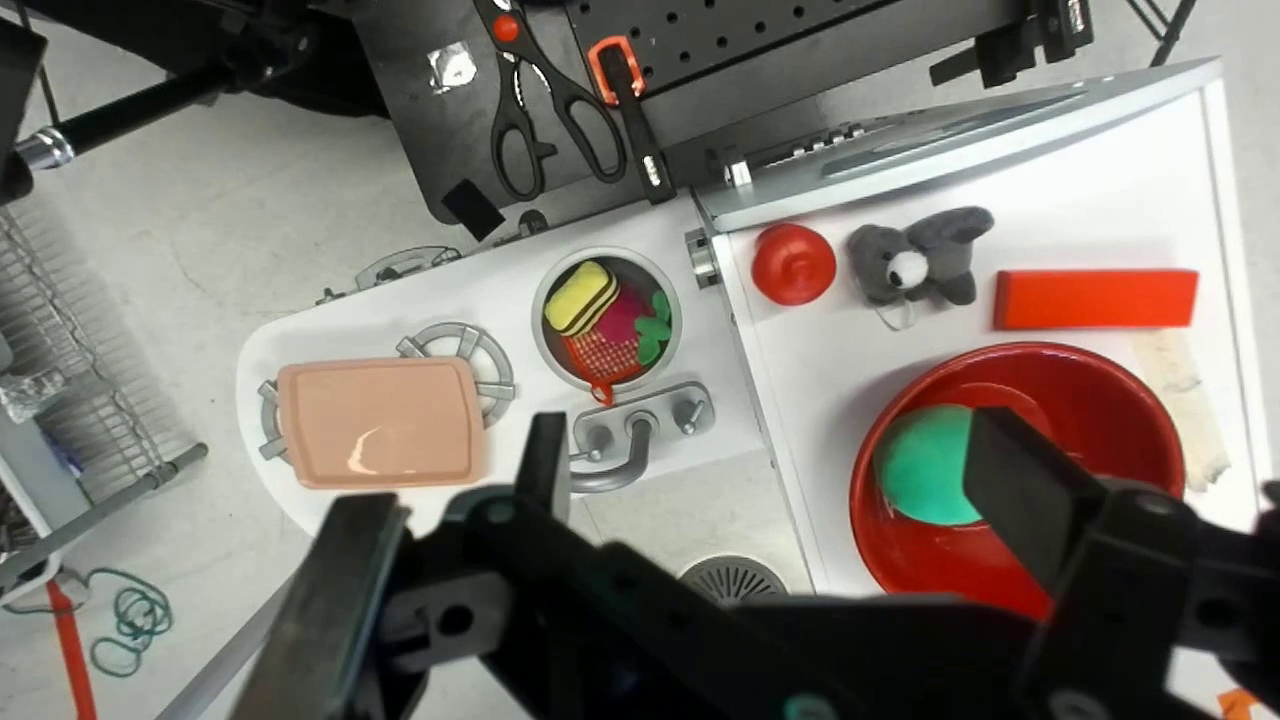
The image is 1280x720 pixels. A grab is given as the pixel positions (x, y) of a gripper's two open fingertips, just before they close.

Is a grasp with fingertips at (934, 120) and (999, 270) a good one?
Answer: Yes

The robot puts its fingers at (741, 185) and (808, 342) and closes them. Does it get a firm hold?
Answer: No

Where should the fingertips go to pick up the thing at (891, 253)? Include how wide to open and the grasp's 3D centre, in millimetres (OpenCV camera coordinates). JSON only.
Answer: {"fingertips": [[869, 136], [1001, 246]], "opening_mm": 87, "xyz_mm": [146, -82, 360]}

